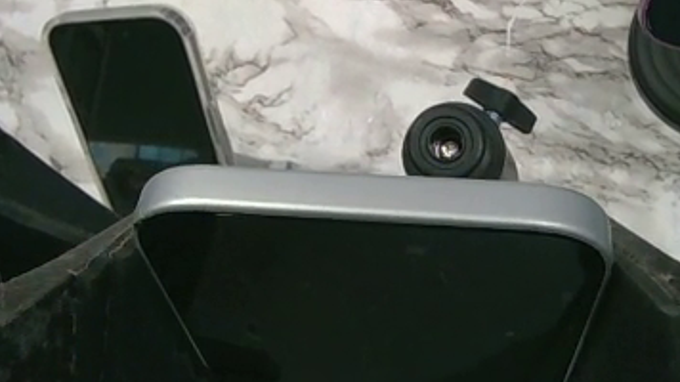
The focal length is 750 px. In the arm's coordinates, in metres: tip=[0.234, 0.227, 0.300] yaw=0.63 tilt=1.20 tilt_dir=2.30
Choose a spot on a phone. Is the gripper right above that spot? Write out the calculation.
Phone: at (390, 323)
Where the gripper would land: (369, 222)
Error right in the image ≈ 0.008 m
Error up in the image ≈ -0.021 m
Image right, in the arm's axes = (cos(yaw), sin(yaw)) = (cos(0.63), sin(0.63)) = (0.808, 0.589)
Image up, in the arm's axes = (-sin(yaw), cos(yaw)) = (-0.589, 0.808)
Move = error right * image right + error up * image up = 0.008 * (0.808, 0.589) + (-0.021) * (-0.589, 0.808) = (0.019, -0.012) m
Goal = tip + move = (0.234, 0.227) + (0.019, -0.012) = (0.253, 0.215) m
Distance to move = sqrt(0.019^2 + (-0.012)^2) = 0.022 m
Lined up (within 0.02 m)? 0.022 >= 0.02, so no
